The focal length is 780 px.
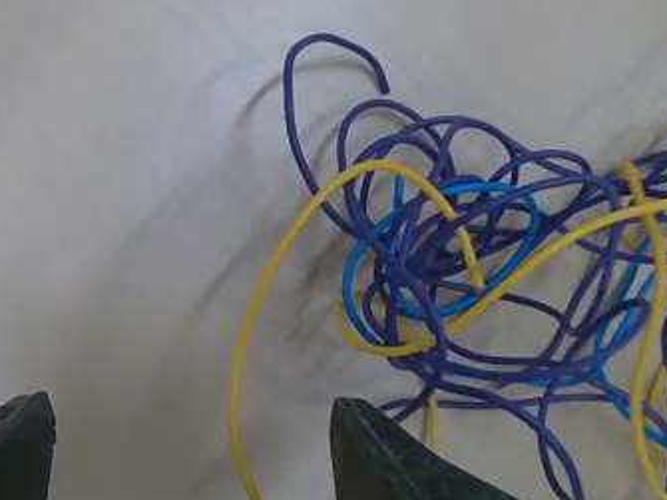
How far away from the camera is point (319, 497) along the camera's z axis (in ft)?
0.63

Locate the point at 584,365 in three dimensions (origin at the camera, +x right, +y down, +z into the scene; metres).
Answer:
(0.063, 0.030, 0.206)

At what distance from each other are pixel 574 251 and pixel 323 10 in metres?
0.09

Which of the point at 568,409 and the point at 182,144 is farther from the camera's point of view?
the point at 568,409

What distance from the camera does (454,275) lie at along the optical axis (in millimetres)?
195

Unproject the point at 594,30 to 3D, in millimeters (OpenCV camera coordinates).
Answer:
(65, -55, 215)

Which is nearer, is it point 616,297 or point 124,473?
point 124,473

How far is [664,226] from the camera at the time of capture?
218mm

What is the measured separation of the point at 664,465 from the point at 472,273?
0.08 m

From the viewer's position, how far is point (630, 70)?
217 mm

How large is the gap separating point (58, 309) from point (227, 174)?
0.167 ft

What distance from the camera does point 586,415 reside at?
0.21 metres

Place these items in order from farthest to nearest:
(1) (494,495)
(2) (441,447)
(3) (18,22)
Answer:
(2) (441,447) > (3) (18,22) > (1) (494,495)

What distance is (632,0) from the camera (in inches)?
8.58

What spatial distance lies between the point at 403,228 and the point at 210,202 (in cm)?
4.6

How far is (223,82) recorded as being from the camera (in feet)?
0.61

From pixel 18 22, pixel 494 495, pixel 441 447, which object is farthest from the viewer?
pixel 441 447

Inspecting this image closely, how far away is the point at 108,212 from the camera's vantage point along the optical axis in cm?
17.8

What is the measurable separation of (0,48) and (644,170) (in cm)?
16.1

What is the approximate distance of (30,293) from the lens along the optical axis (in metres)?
0.17

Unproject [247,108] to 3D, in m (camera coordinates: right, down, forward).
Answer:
(-0.021, -0.033, 0.188)

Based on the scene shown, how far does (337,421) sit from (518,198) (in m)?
0.08

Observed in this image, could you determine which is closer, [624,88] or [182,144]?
[182,144]
